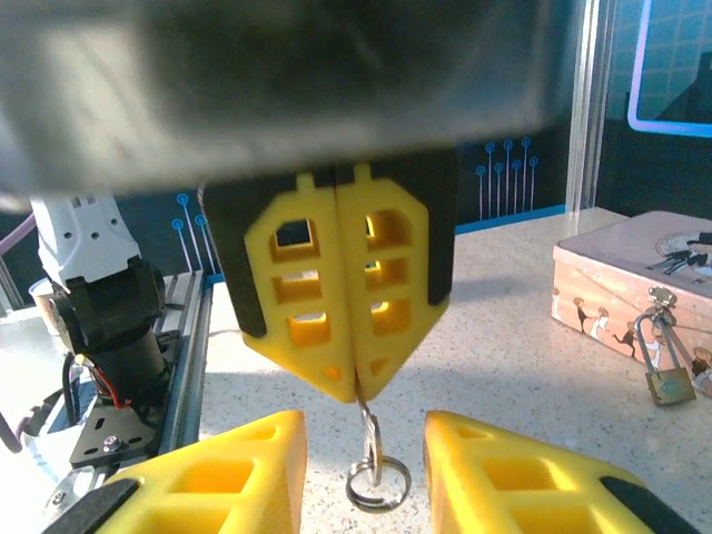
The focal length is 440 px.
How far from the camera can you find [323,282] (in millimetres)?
97

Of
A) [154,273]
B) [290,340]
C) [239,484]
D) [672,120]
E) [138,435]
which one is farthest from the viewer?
[672,120]

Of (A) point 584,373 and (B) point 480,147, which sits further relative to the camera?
(B) point 480,147

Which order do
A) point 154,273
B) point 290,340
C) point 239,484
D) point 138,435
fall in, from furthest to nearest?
1. point 154,273
2. point 138,435
3. point 290,340
4. point 239,484

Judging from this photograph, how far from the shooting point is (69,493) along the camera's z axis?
0.336 m

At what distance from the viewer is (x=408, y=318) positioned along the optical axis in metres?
0.107

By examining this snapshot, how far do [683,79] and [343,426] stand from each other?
0.706 metres

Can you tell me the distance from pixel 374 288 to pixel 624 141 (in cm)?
84.5

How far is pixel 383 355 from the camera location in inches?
4.35

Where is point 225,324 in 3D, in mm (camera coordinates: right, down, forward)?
(-171, 68, 564)

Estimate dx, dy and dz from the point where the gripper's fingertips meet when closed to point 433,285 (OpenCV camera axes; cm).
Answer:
(1.7, -3.1, 1.0)

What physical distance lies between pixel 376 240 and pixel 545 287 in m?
0.512

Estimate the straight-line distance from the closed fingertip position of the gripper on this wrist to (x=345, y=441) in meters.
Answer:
0.284

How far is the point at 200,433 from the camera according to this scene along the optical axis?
38.3 centimetres

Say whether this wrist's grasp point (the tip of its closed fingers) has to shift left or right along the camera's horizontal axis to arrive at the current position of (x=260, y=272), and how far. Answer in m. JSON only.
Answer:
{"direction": "left", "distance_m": 0.022}

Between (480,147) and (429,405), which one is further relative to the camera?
(480,147)

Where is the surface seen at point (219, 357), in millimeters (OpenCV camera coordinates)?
(-156, 98, 493)

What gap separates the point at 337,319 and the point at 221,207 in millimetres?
37

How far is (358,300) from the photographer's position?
10.1 centimetres

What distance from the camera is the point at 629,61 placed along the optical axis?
723mm

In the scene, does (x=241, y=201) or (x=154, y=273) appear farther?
(x=154, y=273)

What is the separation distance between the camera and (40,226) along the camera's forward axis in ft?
1.119

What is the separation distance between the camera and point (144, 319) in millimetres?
401

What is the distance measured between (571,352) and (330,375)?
38.9 cm

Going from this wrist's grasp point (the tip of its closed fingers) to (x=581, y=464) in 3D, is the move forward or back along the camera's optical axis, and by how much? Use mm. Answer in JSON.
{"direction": "back", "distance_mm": 27}

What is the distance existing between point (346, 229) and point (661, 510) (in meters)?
0.068

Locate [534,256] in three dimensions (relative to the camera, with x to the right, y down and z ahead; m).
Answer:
(0.263, -0.022, 0.647)
